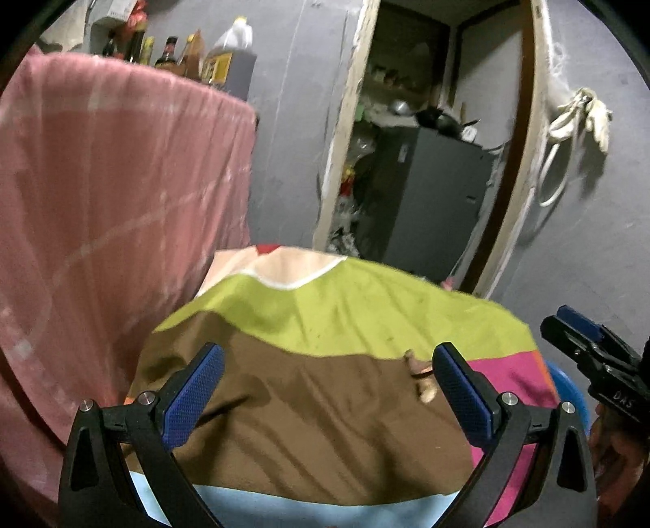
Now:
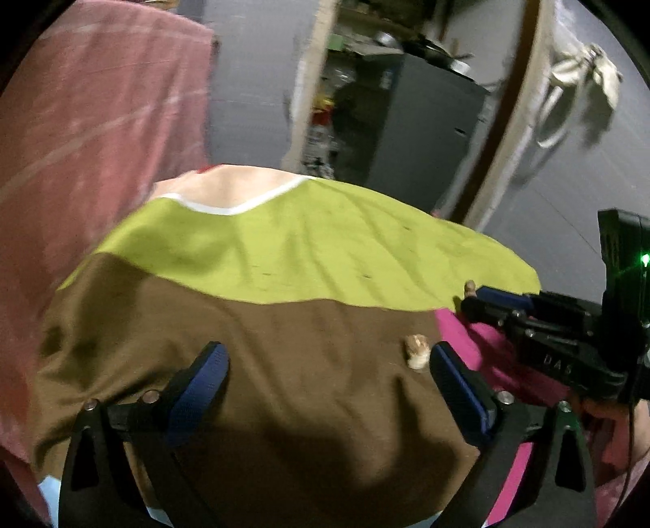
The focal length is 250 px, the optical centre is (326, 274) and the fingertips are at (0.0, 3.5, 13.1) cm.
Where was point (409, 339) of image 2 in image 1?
[421, 381]
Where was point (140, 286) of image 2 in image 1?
[232, 338]
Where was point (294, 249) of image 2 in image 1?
[337, 317]
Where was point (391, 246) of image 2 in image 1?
[408, 315]
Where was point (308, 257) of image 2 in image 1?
[347, 323]
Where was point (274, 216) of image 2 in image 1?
[321, 291]
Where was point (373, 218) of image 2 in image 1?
[394, 293]
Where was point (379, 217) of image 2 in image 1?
[398, 292]
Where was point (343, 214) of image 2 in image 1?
[372, 290]
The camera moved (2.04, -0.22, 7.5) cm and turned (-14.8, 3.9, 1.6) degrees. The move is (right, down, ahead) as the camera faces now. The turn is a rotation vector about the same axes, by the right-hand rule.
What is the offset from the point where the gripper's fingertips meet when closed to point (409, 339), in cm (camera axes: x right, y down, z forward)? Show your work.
In image 1: (421, 381)
Lens distortion: too large to triangulate
Depth by eye ≈ 16.1 cm
Right of the camera ≈ 5.7 cm
Down from the camera ≈ 4.5 cm
From the fingertips = (right, down, depth) − fingertips = (5.7, 4.5, 16.1) − (0.0, 3.5, 13.1) = (5.7, 1.0, 3.0) cm
Would closing now pinch that exact spot? no
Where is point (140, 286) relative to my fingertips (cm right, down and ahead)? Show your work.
In image 1: (232, 338)
Lens distortion: too large to triangulate
Depth by eye ≈ 11.8 cm
Right of the camera ≈ -11.0 cm
Down from the camera ≈ 0.7 cm
From the fingertips = (right, down, depth) − fingertips = (-11.0, 0.7, 11.8) − (0.0, 3.5, 13.1) = (-11.0, -2.8, -1.3) cm
Would closing now pinch that exact spot? no
